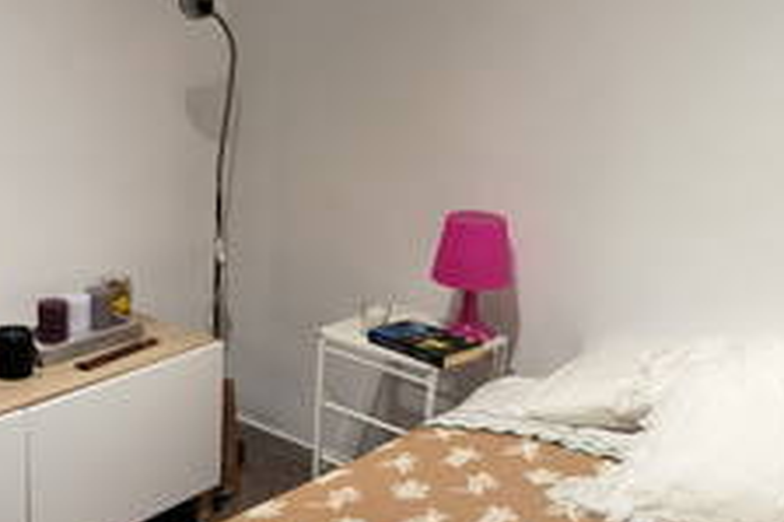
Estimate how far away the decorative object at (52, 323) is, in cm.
277.9
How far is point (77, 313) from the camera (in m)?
2.79
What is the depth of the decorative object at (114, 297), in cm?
293.9
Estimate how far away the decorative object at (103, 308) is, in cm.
288.6
